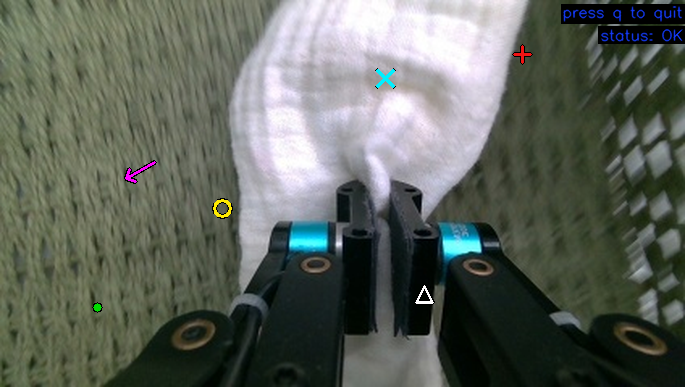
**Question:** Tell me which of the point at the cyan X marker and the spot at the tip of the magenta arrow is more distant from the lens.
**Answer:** The spot at the tip of the magenta arrow

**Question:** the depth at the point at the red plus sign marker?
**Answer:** 133 millimetres

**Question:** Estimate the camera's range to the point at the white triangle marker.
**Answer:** 80 millimetres

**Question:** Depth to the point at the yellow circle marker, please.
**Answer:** 133 millimetres

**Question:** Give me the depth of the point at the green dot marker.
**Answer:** 134 millimetres

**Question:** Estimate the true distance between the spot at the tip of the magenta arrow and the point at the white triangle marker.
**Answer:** 120 millimetres

